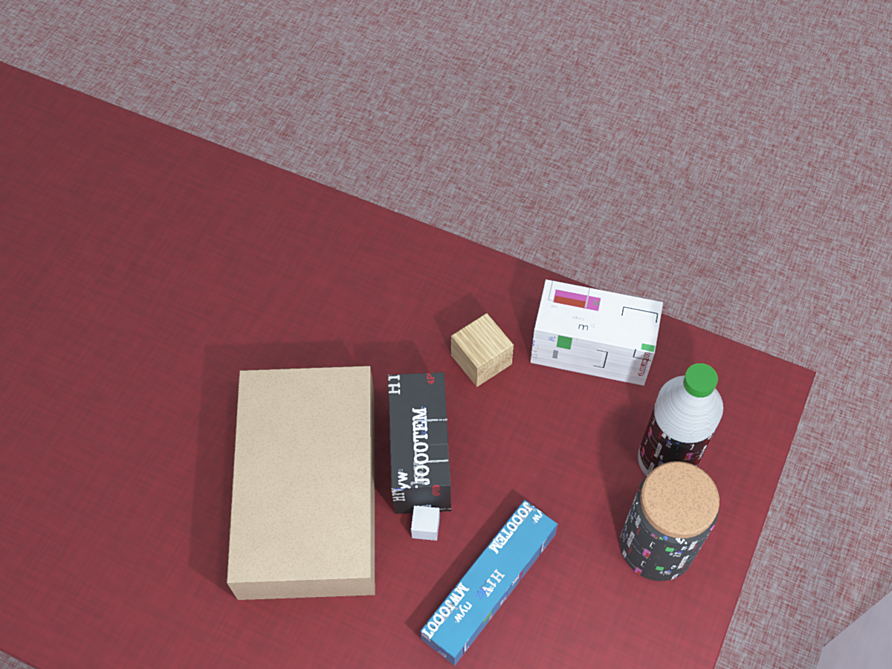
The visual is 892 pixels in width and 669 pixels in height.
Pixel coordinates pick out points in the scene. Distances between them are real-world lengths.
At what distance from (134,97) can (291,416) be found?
1.696 m

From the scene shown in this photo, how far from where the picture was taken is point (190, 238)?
1.381 m

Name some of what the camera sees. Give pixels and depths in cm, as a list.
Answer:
- bottle [682,419]: 109.2 cm
- jar [669,520]: 104.8 cm

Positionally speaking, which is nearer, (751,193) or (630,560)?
(630,560)

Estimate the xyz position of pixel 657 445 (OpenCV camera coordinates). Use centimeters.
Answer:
(21.6, 11.4, 115.5)

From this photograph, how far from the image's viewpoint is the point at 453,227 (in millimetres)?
2472

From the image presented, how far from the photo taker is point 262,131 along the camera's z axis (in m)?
2.605

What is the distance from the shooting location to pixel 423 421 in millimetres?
1176

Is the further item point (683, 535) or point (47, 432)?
point (47, 432)

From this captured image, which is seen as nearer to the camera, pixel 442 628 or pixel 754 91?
pixel 442 628

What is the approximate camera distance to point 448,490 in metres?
1.154

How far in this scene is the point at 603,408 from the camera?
1.266 m

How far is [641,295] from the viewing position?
7.822 feet

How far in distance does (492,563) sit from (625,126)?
1.659 metres

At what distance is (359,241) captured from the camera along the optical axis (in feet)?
4.516

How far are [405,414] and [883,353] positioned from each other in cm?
147.0

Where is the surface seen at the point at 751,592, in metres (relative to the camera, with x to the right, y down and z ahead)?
(0.563, 0.474, 2.080)

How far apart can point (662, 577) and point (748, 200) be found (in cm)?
151.5
